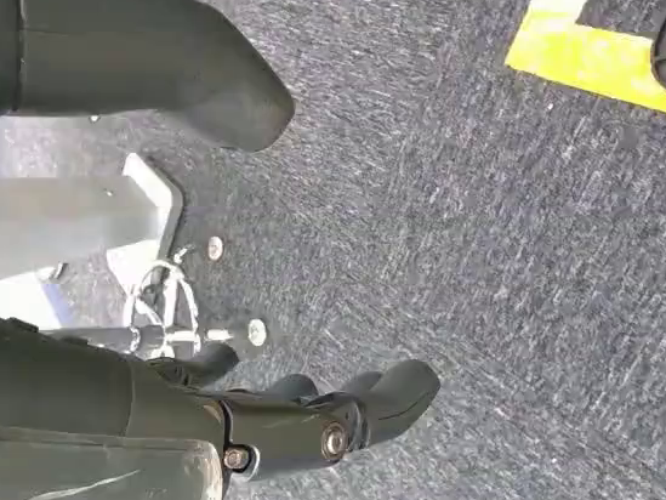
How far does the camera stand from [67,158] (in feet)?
4.883

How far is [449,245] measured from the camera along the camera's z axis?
26.20 inches

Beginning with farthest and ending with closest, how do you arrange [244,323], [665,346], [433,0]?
[244,323], [433,0], [665,346]

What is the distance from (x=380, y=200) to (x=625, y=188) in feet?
0.982

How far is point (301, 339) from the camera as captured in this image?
0.833 m

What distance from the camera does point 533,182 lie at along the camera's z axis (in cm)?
59.8

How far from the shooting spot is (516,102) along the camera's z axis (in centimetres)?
61.2

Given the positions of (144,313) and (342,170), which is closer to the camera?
(342,170)

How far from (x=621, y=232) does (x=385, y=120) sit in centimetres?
33.1

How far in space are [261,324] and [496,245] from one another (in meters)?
0.437

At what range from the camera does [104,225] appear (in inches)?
40.72

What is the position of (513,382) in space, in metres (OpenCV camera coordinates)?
(0.202, 0.149, 0.606)

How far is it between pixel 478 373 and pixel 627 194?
0.253 meters

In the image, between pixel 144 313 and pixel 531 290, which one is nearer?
pixel 531 290

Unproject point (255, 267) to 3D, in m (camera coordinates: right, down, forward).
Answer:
(-0.137, 0.031, 0.911)

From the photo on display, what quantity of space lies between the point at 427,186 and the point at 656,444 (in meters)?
0.365

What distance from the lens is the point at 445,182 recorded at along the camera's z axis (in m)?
0.669

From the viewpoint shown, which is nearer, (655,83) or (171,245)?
(655,83)

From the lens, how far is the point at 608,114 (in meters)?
0.548

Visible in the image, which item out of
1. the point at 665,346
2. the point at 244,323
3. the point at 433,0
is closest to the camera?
the point at 665,346

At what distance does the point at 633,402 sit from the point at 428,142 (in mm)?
368

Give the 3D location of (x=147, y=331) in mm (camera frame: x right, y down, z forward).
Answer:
(-343, 151, 945)

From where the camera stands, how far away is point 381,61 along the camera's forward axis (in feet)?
2.427
